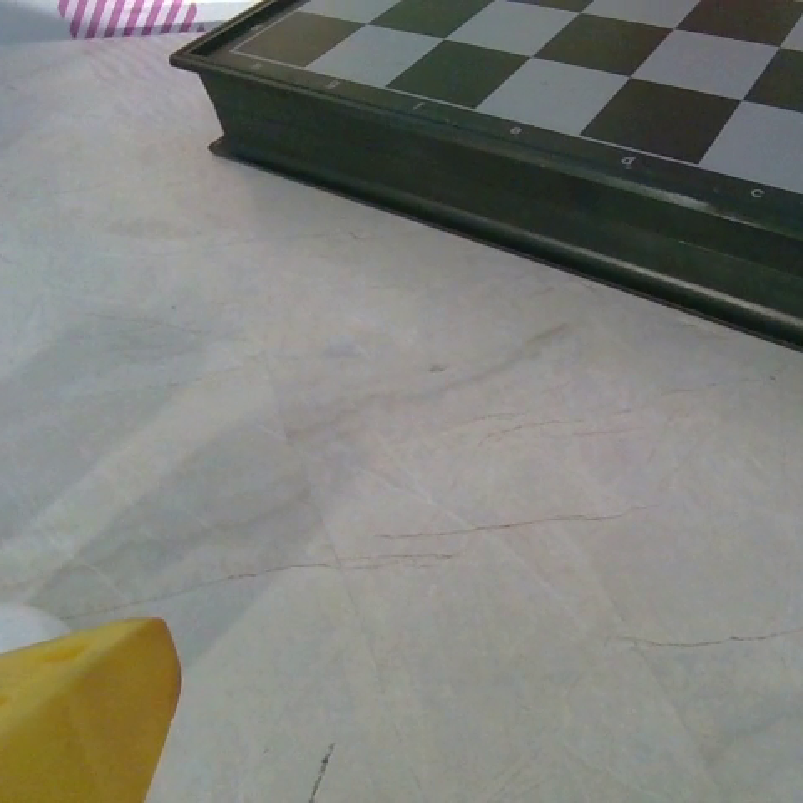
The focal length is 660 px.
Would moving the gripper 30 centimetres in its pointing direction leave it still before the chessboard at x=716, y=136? No.
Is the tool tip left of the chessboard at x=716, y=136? Yes.
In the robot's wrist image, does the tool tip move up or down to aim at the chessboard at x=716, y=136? up
